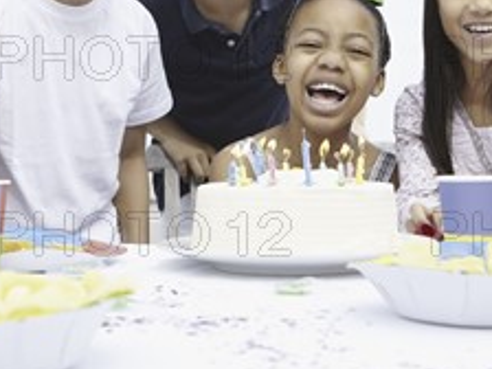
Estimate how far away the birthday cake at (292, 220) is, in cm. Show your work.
Edge pixels: (192, 220), (398, 220)
True span ≈ 21.9 cm
Span in the image = 398 - 192 = 206 px
Focal length ≈ 990 px
Distance = focal length × true span / span in the image = 990 × 21.9 / 206 = 105.2 cm
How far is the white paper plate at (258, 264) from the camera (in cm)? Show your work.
Edge pixels: (185, 258), (355, 259)
True span ≈ 17.5 cm
Span in the image = √((355 - 185)² + (259 - 258)²) = 170 px
Distance = focal length × true span / span in the image = 990 × 17.5 / 170 = 101.9 cm
